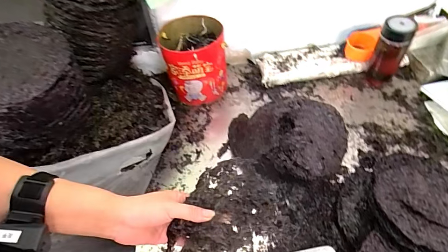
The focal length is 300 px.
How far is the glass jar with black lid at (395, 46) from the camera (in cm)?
79.0
